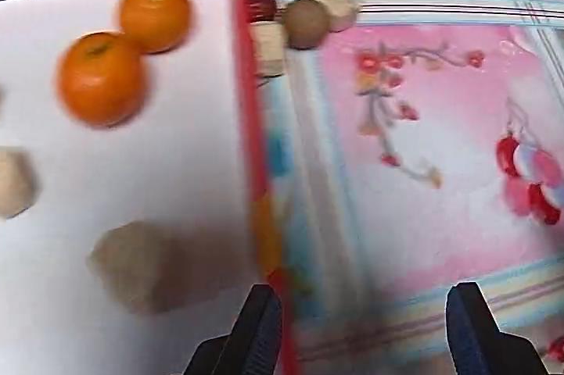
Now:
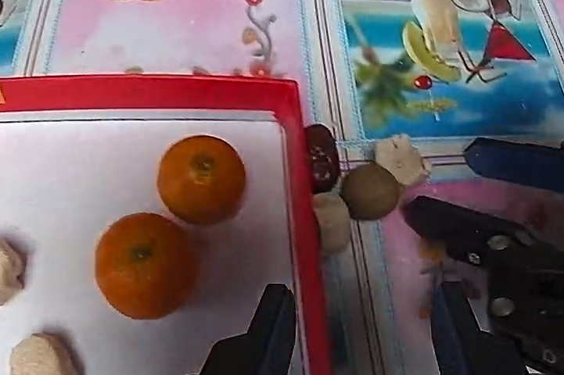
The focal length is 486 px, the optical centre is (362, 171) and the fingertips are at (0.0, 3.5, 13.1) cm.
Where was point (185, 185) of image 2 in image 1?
[138, 13]
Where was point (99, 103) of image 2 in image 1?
out of view
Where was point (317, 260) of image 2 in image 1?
[257, 75]
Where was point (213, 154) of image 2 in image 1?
out of view
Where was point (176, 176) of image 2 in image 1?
[130, 8]
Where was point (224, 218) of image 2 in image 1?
[172, 39]
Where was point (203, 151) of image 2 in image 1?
out of view
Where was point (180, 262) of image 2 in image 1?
[131, 70]
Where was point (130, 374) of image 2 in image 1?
[84, 189]
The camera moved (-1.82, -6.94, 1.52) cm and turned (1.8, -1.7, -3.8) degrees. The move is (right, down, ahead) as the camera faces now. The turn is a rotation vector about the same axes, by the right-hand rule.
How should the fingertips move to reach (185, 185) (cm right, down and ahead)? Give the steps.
Same point in image 1: (138, 13)
Lens distortion: too large to triangulate
Estimated depth ≈ 16.2 cm
Right of the camera ≈ -6.2 cm
Down from the camera ≈ 0.5 cm
Offset = (right, down, depth) - fingertips = (-6.2, 0.5, 16.2) - (0.0, 3.5, 13.1) = (-6.2, -3.0, 3.1) cm
If I closed now, would that point be between the fingertips? no
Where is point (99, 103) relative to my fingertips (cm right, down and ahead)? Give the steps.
Same point in image 1: out of view, so can't triangulate
Estimated depth ≈ 17.8 cm
Right of the camera ≈ -10.8 cm
Down from the camera ≈ -2.8 cm
Offset = (right, down, depth) - fingertips = (-10.8, -2.8, 17.8) - (0.0, 3.5, 13.1) = (-10.8, -6.3, 4.7) cm
If I closed now, would that point be between the fingertips? no
